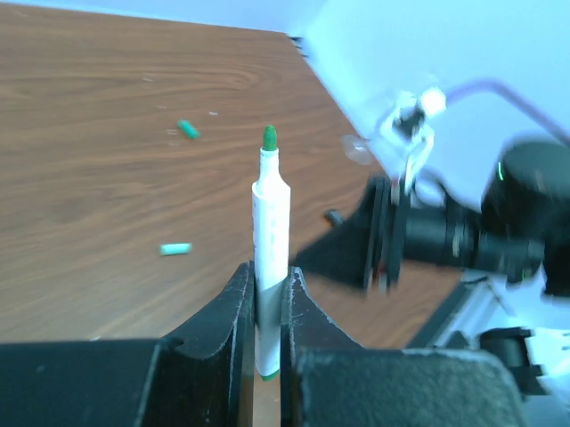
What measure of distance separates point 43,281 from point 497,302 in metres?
0.80

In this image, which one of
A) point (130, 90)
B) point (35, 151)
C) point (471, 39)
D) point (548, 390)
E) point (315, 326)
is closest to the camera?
point (315, 326)

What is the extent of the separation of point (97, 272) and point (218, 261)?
13.8 cm

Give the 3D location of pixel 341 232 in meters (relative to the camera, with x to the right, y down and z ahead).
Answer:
(0.044, 0.014, 0.300)

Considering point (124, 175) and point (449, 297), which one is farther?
point (449, 297)

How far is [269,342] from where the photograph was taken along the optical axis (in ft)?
0.44

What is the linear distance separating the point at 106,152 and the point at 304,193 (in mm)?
302

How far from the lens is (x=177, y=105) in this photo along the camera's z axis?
0.54m

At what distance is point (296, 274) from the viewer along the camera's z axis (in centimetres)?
12.9

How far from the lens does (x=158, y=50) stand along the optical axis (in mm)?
579

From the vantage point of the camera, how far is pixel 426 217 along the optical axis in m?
0.28

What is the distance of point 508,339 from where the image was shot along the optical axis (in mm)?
456

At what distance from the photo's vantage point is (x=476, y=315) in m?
0.67

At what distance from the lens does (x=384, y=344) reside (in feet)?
1.71

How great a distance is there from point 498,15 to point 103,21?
67.1 cm

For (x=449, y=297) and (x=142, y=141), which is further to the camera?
(x=449, y=297)

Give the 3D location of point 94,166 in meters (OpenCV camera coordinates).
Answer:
(-0.238, -0.060, 0.418)

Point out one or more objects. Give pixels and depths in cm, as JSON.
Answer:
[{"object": "pen", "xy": [269, 214], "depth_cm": 11.0}]
